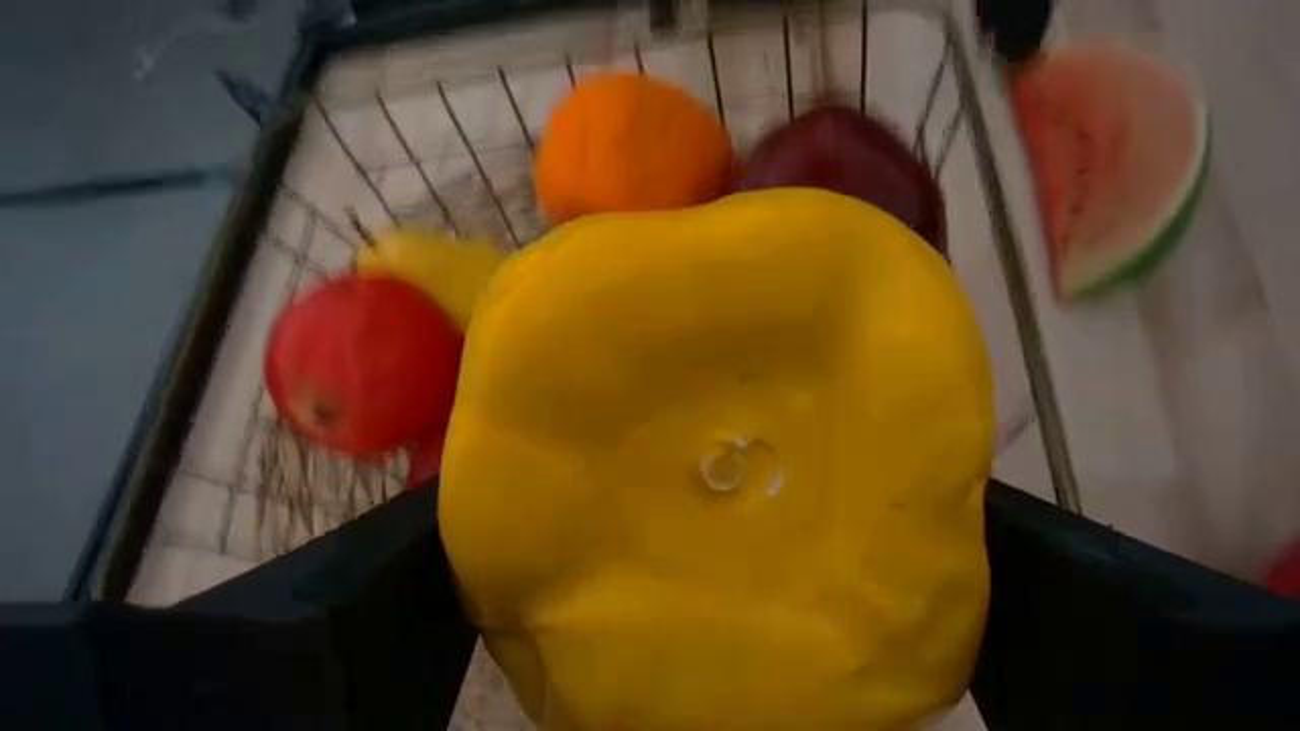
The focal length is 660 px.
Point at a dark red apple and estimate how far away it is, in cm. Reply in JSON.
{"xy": [833, 151], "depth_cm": 20.9}
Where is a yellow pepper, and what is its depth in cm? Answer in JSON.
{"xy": [720, 453], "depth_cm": 7.7}
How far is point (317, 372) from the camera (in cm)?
23.8
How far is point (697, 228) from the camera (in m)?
0.077
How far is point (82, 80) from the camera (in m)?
2.306
